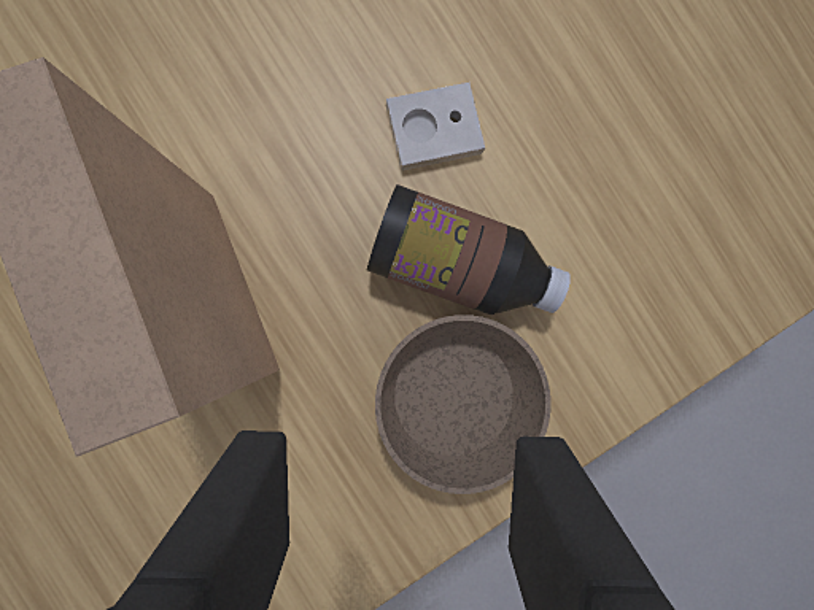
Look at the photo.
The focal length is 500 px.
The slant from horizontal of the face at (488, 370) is 0°.
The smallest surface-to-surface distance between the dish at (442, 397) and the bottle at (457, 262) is 0.6 cm.
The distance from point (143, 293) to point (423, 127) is 25.1 cm.
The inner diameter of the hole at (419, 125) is 2.5 cm.
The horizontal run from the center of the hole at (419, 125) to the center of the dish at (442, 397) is 19.6 cm.
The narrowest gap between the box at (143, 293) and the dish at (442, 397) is 6.9 cm.
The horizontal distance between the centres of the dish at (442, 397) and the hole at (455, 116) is 20.2 cm.
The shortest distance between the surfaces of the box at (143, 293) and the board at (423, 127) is 13.4 cm.
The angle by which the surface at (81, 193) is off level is 2°.
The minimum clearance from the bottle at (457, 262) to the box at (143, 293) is 8.3 cm.
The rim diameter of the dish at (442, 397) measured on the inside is 10.7 cm.
